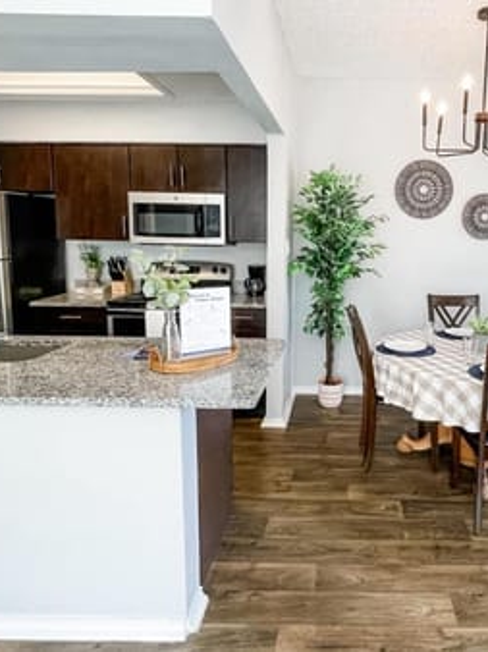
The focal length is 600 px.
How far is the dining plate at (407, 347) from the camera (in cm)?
355.1
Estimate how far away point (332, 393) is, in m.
4.85
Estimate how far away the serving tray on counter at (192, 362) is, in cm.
222.1
